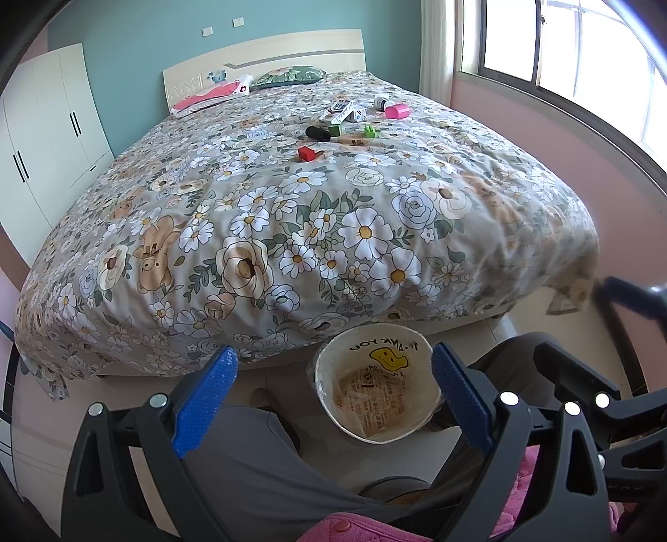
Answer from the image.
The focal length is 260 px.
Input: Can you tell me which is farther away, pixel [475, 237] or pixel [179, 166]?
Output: Pixel [179, 166]
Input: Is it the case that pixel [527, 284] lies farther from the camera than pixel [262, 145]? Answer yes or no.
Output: No
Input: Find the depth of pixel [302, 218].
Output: Roughly 36.2 cm
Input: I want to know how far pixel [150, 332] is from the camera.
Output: Roughly 34.3 cm
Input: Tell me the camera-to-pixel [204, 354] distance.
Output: Roughly 42.3 cm
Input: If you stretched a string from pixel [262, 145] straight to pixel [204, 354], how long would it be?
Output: Roughly 52.0 cm
